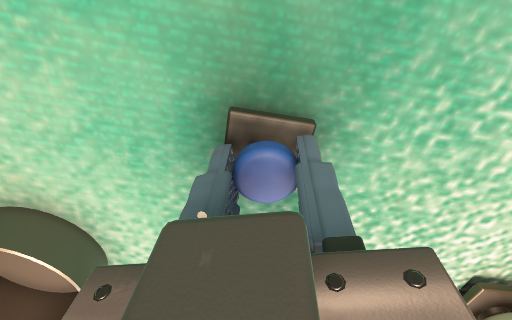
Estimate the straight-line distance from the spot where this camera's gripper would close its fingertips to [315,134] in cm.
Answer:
3.5

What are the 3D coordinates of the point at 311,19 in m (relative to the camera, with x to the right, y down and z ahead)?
(0.027, -0.069, 0.131)

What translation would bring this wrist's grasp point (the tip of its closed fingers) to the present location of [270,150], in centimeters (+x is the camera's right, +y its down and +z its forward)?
(0.1, -0.5, -2.8)

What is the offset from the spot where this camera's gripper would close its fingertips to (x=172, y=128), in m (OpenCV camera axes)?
(-0.058, -0.019, 0.006)

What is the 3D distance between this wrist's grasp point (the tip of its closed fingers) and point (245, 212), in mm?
62

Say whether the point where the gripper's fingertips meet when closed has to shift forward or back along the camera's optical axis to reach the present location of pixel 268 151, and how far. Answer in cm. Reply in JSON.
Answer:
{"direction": "back", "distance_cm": 2.8}

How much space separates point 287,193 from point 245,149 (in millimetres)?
33

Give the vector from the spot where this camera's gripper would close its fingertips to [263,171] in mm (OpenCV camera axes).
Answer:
(-3, 6, -23)

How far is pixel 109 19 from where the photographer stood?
131 millimetres

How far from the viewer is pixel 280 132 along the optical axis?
150 mm

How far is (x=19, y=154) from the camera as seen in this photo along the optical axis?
17.5 cm

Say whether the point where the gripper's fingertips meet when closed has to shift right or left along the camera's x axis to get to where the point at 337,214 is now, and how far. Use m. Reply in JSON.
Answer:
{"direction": "right", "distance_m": 0.022}

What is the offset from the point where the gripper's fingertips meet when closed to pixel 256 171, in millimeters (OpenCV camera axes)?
(-6, 6, -23)

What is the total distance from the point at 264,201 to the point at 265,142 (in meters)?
0.03

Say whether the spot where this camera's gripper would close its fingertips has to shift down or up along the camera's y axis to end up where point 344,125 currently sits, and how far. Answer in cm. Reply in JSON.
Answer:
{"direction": "up", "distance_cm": 2.1}

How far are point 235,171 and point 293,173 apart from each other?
3.0 cm

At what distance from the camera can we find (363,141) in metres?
0.17

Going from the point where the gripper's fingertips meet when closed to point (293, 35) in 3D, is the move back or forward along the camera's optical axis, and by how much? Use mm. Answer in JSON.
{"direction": "back", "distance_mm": 23}

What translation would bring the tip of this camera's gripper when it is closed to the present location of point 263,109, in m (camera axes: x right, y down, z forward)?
(-0.002, -0.030, -0.001)

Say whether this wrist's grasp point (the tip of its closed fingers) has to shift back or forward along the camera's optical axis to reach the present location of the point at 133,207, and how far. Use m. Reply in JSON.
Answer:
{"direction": "forward", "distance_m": 0.042}
